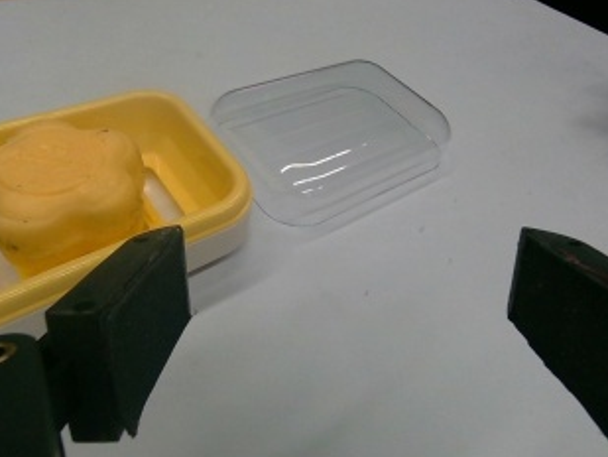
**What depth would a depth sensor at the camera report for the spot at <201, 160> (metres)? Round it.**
0.20 m.

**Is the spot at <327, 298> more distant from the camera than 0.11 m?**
Yes.

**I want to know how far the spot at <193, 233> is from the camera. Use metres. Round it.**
0.16 m.

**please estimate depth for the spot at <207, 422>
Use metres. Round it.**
0.15 m.

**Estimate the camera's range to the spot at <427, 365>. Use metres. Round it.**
0.18 m.

